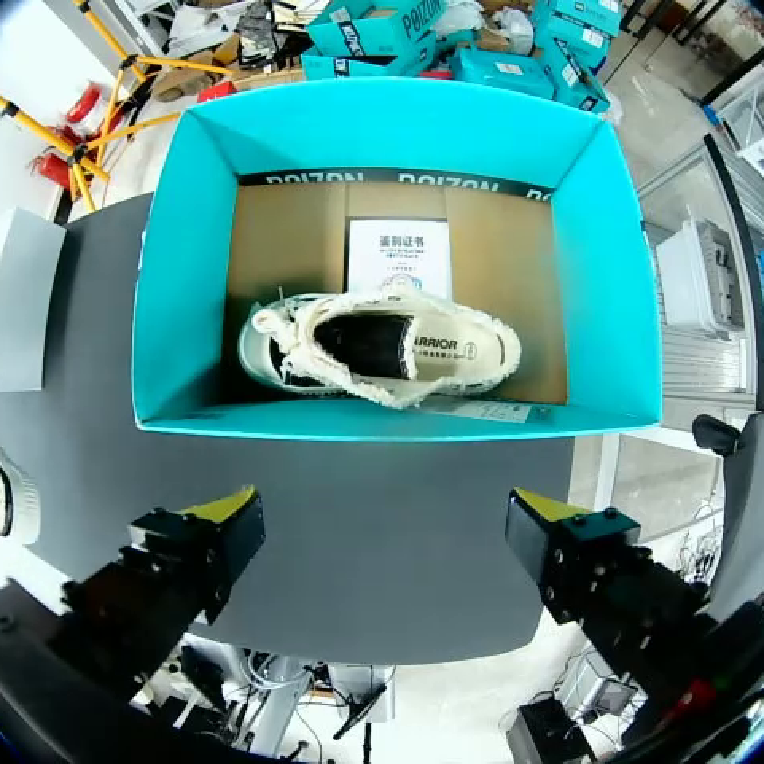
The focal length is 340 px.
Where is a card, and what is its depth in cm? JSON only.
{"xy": [400, 260], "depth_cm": 34.7}
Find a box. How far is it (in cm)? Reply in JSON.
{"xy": [196, 257], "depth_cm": 27.0}
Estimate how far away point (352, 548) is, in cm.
35.1
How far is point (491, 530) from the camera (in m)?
0.35
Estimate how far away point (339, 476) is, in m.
0.35
